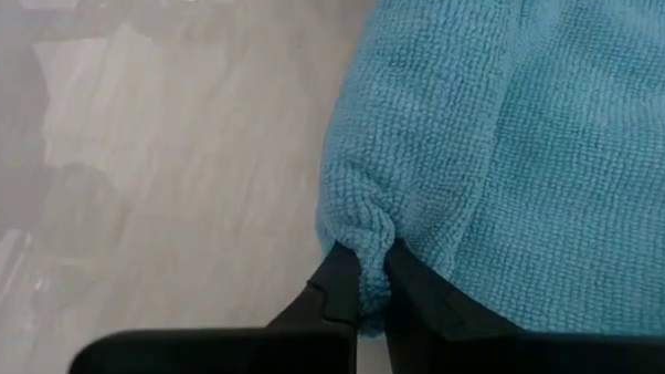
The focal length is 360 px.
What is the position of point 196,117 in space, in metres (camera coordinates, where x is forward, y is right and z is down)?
(0.137, -0.051, -0.026)

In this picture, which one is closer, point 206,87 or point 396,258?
point 396,258

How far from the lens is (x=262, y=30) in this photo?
14.2cm

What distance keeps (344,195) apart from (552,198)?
7.5 cm

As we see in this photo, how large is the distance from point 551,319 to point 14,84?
22.4 cm

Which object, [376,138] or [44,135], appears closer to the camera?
[376,138]

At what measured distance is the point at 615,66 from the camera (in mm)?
128

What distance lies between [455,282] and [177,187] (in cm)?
10.2

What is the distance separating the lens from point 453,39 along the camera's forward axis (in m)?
0.11

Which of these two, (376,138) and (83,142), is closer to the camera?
(376,138)

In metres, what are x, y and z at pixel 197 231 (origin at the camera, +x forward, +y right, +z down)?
(0.125, -0.047, 0.016)

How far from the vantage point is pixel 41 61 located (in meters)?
0.15

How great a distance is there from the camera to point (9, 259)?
13.3cm

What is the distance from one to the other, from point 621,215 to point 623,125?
3.1cm

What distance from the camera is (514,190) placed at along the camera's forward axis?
0.12 metres

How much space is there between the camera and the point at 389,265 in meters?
0.09

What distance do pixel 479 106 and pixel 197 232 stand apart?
102mm

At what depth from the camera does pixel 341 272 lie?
0.08 metres

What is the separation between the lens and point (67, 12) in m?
0.16

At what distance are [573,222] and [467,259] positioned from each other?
0.04 m

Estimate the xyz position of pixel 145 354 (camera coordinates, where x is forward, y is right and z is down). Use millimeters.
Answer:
(35, -18, 17)
